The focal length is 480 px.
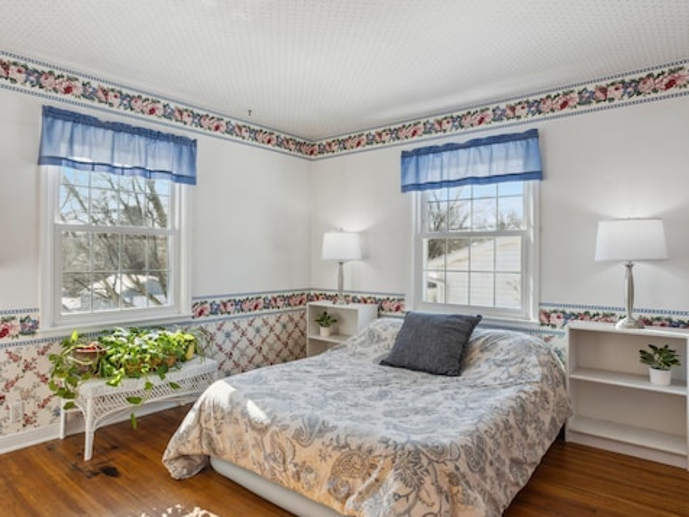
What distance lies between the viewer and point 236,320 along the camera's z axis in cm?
427

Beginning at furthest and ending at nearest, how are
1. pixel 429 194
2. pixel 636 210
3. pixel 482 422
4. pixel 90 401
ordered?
pixel 429 194 > pixel 636 210 > pixel 90 401 > pixel 482 422

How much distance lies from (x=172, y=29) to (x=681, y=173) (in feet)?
10.6

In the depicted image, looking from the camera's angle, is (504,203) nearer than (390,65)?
No

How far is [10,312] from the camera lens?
290cm

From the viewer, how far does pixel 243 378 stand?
9.35 feet

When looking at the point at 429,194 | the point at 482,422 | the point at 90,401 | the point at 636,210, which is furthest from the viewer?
the point at 429,194

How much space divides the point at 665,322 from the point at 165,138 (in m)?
3.77

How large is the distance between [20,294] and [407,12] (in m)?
2.86

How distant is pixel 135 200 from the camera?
3.62 meters

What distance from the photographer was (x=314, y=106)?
156 inches

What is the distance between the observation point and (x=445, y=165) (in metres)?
4.10

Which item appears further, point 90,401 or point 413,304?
point 413,304

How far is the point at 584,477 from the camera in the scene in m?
2.78

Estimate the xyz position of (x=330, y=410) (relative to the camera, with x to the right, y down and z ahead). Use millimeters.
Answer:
(-73, 762, 2383)

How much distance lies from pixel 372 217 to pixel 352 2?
7.81 ft

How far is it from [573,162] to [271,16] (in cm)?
236

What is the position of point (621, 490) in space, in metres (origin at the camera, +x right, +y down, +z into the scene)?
(1.47, 1.24, 2.63)

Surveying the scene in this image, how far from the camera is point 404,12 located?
2487 millimetres

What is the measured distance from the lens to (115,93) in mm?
3438

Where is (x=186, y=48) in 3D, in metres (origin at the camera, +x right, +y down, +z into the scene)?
(-0.97, -1.28, 2.87)

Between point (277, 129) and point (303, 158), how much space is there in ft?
1.50

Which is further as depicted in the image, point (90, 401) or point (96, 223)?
point (96, 223)
